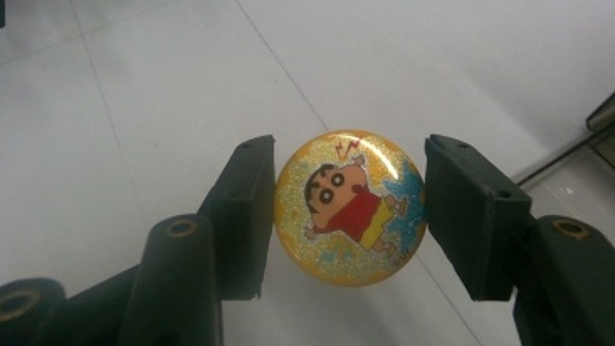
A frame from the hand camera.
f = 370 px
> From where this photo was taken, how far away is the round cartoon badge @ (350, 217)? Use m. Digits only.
0.085
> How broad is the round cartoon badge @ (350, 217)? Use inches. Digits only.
1.4
